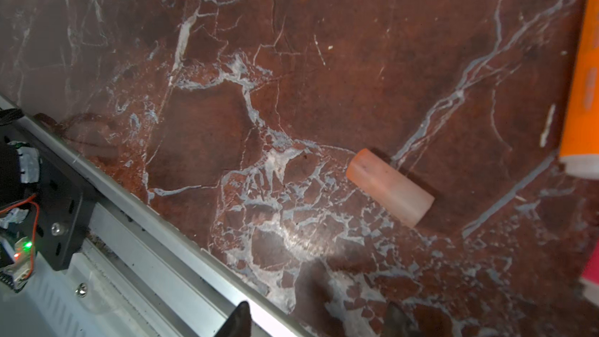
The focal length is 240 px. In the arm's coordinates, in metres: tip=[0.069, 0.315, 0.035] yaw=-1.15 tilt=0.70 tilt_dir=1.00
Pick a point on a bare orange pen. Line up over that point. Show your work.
Bare orange pen: at (593, 163)
Going straight down, the gripper lands at: (334, 290)
Offset right in the picture ≈ 0.092 m
Offset up in the picture ≈ 0.052 m
Picture right, in the arm's axes = (cos(yaw), sin(yaw)) = (cos(-1.15), sin(-1.15)) = (0.408, -0.913)
Picture up, in the arm's axes = (-sin(yaw), cos(yaw)) = (0.913, 0.408)
Move = offset right × picture right + offset up × picture up = 0.092 × (0.408, -0.913) + 0.052 × (0.913, 0.408) = (0.085, -0.063) m
New position = tip + move = (0.069, 0.315) + (0.085, -0.063) = (0.154, 0.252) m
Distance to move = √(0.085² + (-0.063)²) = 0.106 m
Lined up already (within 0.02 m)? 0.106 ≥ 0.02, so no
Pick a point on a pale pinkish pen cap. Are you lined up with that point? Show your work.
Pale pinkish pen cap: at (393, 190)
Going straight down, the gripper lands at: (334, 290)
Offset right in the picture ≈ 0.030 m
Offset up in the picture ≈ 0.046 m
Picture right, in the arm's axes = (cos(yaw), sin(yaw)) = (cos(-1.15), sin(-1.15)) = (0.408, -0.913)
Picture up, in the arm's axes = (-sin(yaw), cos(yaw)) = (0.913, 0.408)
Move = offset right × picture right + offset up × picture up = 0.030 × (0.408, -0.913) + 0.046 × (0.913, 0.408) = (0.054, -0.009) m
New position = tip + move = (0.069, 0.315) + (0.054, -0.009) = (0.123, 0.306) m
Distance to move = √(0.054² + (-0.009)²) = 0.055 m
Lined up (within 0.02 m)? 0.055 ≥ 0.02, so no
